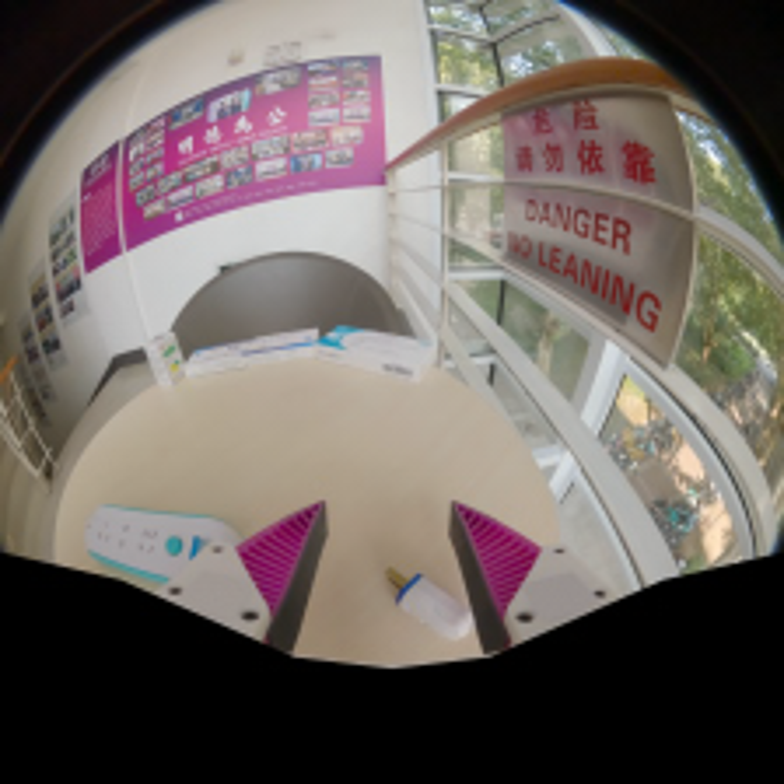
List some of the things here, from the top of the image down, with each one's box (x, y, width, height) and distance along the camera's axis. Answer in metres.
- gray chair: [172, 252, 241, 105], 0.956 m
- small white box: [318, 326, 116, 56], 0.393 m
- long white box: [186, 329, 132, 49], 0.406 m
- small white box: [144, 332, 42, 53], 0.363 m
- white glue bottle: [385, 567, 87, 73], 0.155 m

